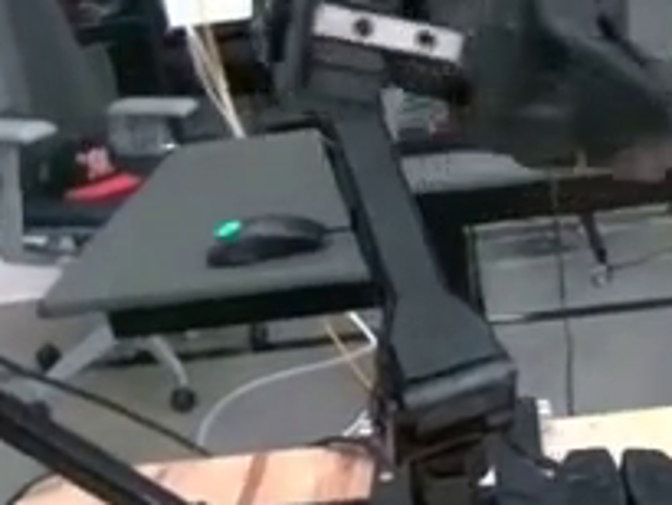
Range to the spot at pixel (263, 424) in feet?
about 9.0 feet
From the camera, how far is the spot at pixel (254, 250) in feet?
about 3.7 feet
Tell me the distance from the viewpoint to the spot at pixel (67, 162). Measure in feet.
about 9.8 feet
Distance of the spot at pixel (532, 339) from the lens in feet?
about 9.4 feet
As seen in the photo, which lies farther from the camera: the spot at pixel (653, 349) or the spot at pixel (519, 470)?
the spot at pixel (653, 349)
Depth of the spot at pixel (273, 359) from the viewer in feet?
about 10.2 feet
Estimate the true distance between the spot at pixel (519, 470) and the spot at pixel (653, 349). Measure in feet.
about 6.9 feet
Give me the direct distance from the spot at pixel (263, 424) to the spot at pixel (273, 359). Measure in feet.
about 1.3 feet
